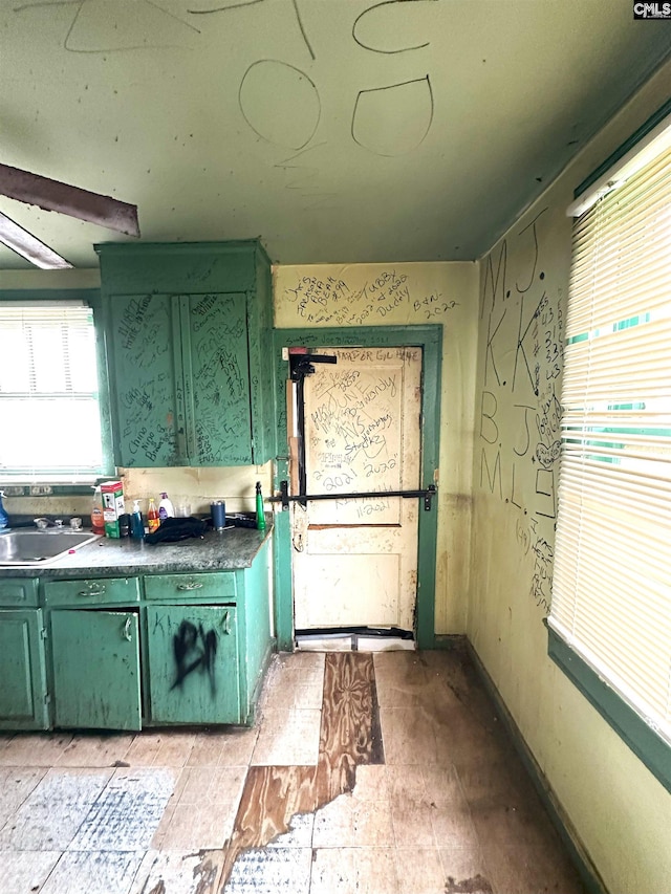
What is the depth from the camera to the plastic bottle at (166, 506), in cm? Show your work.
Edges: (163, 492), (167, 519)
Actual span across the view ≈ 16.3 cm
Apparent span = √((167 - 163)² + (519 - 492)²) = 27 px
Focal length ≈ 380 px
Depth = focal length × actual span / apparent span = 380 × 16.3 / 27 = 229.4 cm
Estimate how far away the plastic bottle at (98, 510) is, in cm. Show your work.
Edges: (95, 486), (98, 535)
Actual span across the view ≈ 29.1 cm
Apparent span = √((98 - 95)² + (535 - 486)²) = 49 px
Depth = focal length × actual span / apparent span = 380 × 29.1 / 49 = 225.7 cm
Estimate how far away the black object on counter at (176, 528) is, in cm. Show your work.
Edges: (145, 535), (208, 527)
Actual span across the view ≈ 35.3 cm
Apparent span = √((208 - 145)² + (535 - 527)²) = 64 px
Depth = focal length × actual span / apparent span = 380 × 35.3 / 64 = 209.6 cm
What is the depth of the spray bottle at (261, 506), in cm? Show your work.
Edges: (257, 481), (262, 531)
Actual span across the view ≈ 30.2 cm
Apparent span = √((262 - 257)² + (531 - 481)²) = 50 px
Depth = focal length × actual span / apparent span = 380 × 30.2 / 50 = 229.5 cm
